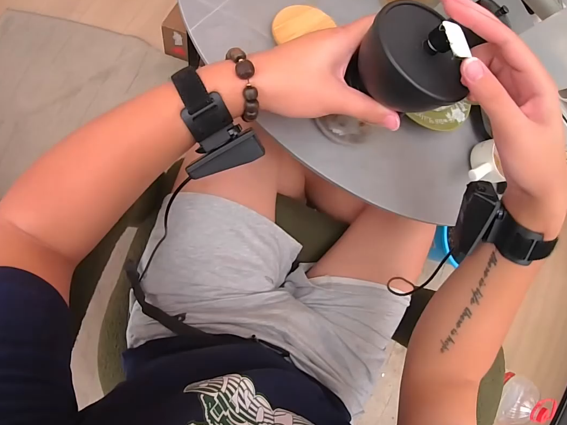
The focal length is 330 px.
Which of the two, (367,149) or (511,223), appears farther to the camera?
(367,149)

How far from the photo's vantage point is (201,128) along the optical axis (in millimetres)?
250

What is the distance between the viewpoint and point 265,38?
1.210 ft

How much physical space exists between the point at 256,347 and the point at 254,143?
0.995ft

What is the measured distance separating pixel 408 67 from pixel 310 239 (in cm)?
46.8

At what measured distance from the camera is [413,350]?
1.155 ft

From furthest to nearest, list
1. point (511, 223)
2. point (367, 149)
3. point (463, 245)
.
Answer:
point (367, 149) → point (463, 245) → point (511, 223)

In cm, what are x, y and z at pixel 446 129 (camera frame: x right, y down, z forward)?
(21.3, -11.3, 39.0)

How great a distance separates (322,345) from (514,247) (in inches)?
14.01

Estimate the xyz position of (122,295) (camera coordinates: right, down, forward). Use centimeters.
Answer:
(-29.6, 14.8, 54.4)

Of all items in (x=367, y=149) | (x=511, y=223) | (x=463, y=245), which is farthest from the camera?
(x=367, y=149)

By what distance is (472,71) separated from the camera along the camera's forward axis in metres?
0.183

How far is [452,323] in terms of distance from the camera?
29.9cm

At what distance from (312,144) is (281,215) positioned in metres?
0.314

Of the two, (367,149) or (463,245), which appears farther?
(367,149)

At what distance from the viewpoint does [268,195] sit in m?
0.552

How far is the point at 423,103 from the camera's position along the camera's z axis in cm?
24.8

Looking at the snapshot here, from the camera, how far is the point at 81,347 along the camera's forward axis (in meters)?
0.813

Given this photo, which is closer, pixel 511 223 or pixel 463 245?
pixel 511 223

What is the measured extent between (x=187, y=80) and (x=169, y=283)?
32.1 cm

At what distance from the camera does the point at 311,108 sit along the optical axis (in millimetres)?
266

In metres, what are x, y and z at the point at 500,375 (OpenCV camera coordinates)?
(0.398, 0.285, 0.452)

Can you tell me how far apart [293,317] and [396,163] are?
0.283 meters
